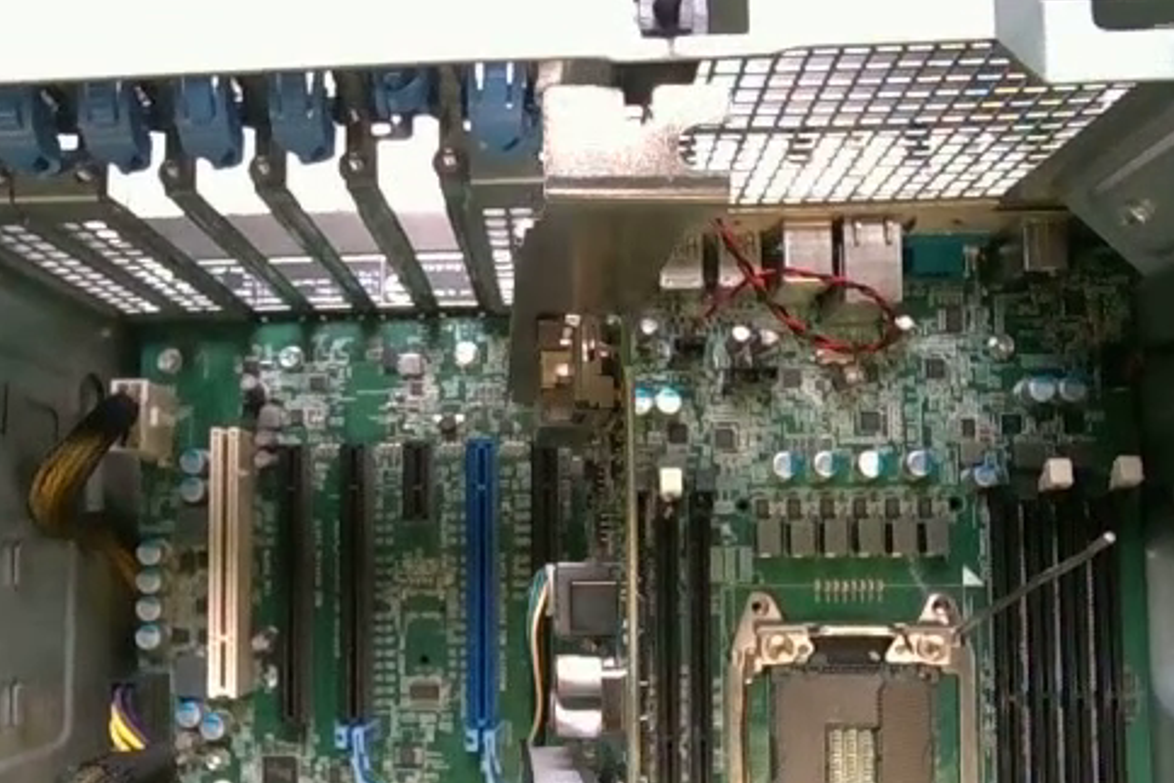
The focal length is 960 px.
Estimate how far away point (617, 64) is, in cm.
17.4
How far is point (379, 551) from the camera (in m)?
0.313
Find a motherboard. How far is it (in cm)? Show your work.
Position in the image: (886, 767)
Edges: (137, 646), (1146, 646)
Size in pixels = 1146 − 137 = 1009 px
Physical size ≈ 31.8 cm
Distance from the camera = focal length × physical size ÷ size in pixels = 960 × 31.8 ÷ 1009 = 30.3 cm
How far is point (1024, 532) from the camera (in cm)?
29.6
